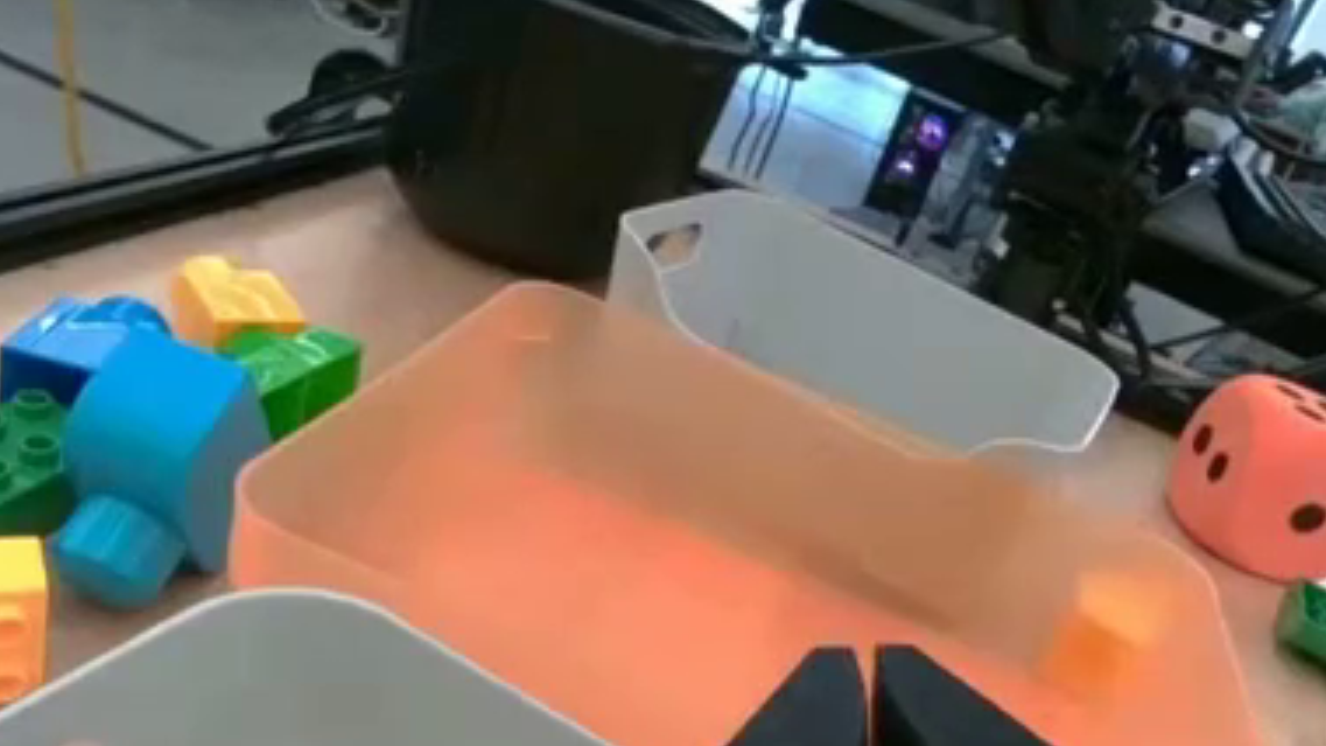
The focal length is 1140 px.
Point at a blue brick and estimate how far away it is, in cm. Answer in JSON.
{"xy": [166, 432], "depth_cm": 26.6}
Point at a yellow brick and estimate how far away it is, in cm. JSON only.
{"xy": [229, 299], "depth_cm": 37.9}
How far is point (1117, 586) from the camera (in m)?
0.399
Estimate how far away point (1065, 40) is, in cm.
49.7
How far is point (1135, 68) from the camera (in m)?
0.521
